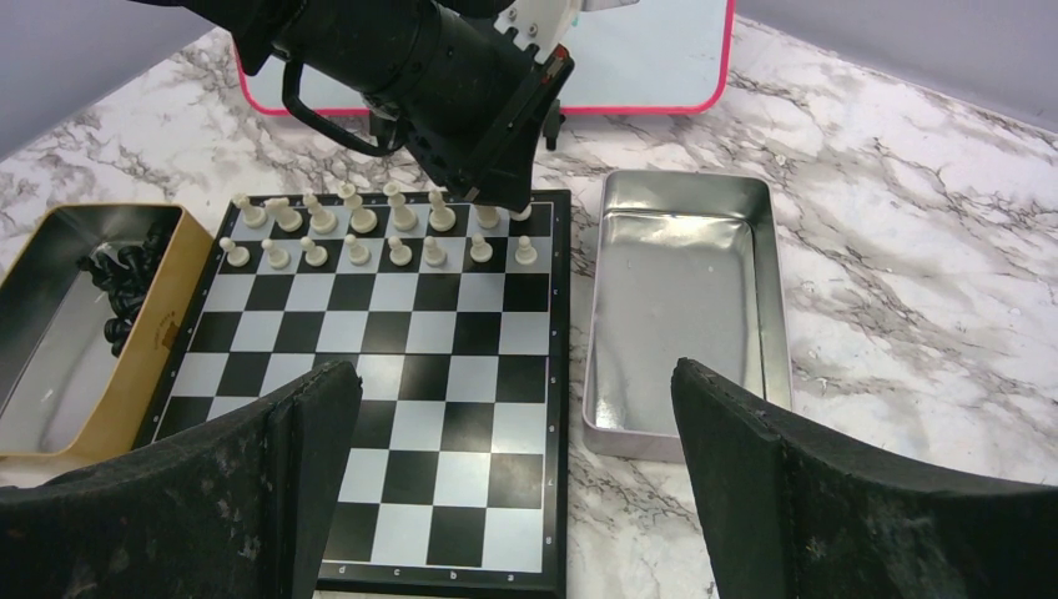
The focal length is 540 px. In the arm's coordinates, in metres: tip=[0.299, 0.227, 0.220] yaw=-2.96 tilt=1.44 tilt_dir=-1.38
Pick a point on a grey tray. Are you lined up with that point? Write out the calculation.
Grey tray: at (689, 287)
Where the gripper would land if lowered straight down: (545, 512)
Offset right in the picture ≈ 0.105 m
Offset up in the picture ≈ 0.152 m
Picture right, in the arm's axes = (cos(yaw), sin(yaw)) = (cos(-2.96), sin(-2.96)) = (-0.984, -0.181)
Picture up, in the arm's axes = (-sin(yaw), cos(yaw)) = (0.181, -0.984)
Move = offset right · picture right + offset up · picture up = 0.105 · (-0.984, -0.181) + 0.152 · (0.181, -0.984) = (-0.076, -0.169) m
Goal = tip + move = (0.299, 0.227) + (-0.076, -0.169) = (0.223, 0.058) m
Length of the move = √((-0.076)² + (-0.169)²) = 0.185 m
Lined up (within 0.02 m)? 0.185 ≥ 0.02, so no
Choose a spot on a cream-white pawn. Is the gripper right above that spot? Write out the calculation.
Cream-white pawn: at (236, 252)
Where the gripper would land if lowered straight down: (545, 512)
Offset right in the picture ≈ -0.234 m
Offset up in the picture ≈ 0.189 m
Picture right, in the arm's axes = (cos(yaw), sin(yaw)) = (cos(-2.96), sin(-2.96)) = (-0.984, -0.181)
Picture up, in the arm's axes = (-sin(yaw), cos(yaw)) = (0.181, -0.984)
Move = offset right · picture right + offset up · picture up = -0.234 · (-0.984, -0.181) + 0.189 · (0.181, -0.984) = (0.264, -0.144) m
Goal = tip + move = (0.299, 0.227) + (0.264, -0.144) = (0.563, 0.083) m
Length of the move = √(0.264² + (-0.144)²) = 0.301 m
Lined up (within 0.02 m)? 0.301 ≥ 0.02, so no
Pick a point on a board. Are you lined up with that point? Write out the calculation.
Board: at (449, 333)
Where the gripper would land if lowered straight down: (545, 512)
Offset right in the picture ≈ -0.063 m
Offset up in the picture ≈ 0.115 m
Picture right, in the arm's axes = (cos(yaw), sin(yaw)) = (cos(-2.96), sin(-2.96)) = (-0.984, -0.181)
Picture up, in the arm's axes = (-sin(yaw), cos(yaw)) = (0.181, -0.984)
Move = offset right · picture right + offset up · picture up = -0.063 · (-0.984, -0.181) + 0.115 · (0.181, -0.984) = (0.083, -0.102) m
Goal = tip + move = (0.299, 0.227) + (0.083, -0.102) = (0.382, 0.125) m
Length of the move = √(0.083² + (-0.102)²) = 0.132 m
Lined up (within 0.02 m)? 0.132 ≥ 0.02, so no
